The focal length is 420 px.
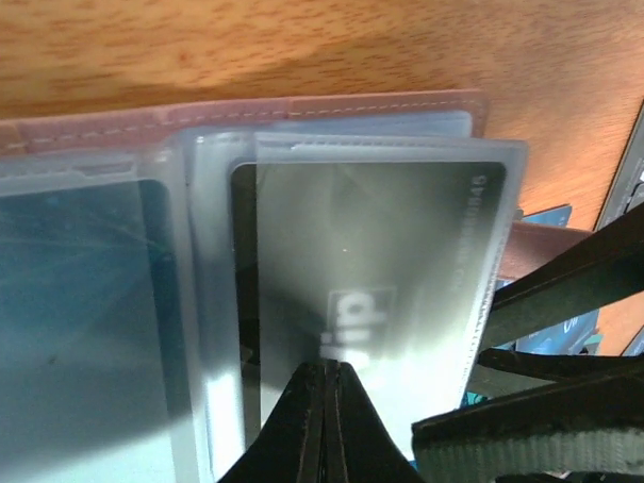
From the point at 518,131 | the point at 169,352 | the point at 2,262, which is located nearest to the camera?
the point at 2,262

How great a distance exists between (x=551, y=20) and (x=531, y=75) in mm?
14

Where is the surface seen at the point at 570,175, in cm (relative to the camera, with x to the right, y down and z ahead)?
(9.5, -2.6, 15.9)

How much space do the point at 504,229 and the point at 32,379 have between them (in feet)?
0.30

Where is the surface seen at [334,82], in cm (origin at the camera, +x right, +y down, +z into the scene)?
(0.3, -3.3, 8.5)

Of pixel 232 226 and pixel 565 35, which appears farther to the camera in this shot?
pixel 565 35

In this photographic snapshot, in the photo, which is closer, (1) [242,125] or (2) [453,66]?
(1) [242,125]

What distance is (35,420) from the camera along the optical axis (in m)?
0.07

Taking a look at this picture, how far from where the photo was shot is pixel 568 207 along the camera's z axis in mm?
170

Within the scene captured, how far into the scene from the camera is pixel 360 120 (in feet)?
0.30

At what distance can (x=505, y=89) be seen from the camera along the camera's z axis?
116mm

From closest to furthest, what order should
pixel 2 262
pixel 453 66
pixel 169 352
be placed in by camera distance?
1. pixel 2 262
2. pixel 169 352
3. pixel 453 66

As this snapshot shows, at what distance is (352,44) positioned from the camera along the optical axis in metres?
0.08

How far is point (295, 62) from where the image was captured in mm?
78

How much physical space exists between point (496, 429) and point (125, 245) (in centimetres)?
6.9

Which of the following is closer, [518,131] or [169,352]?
[169,352]

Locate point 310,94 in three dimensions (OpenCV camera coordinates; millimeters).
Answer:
(-2, -29, 83)

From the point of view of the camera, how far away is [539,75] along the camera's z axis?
0.398ft

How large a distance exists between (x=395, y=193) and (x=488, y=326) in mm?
47

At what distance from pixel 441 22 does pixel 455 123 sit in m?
0.02

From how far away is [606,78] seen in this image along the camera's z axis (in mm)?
143

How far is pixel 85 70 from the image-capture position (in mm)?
61

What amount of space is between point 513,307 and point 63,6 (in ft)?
0.34
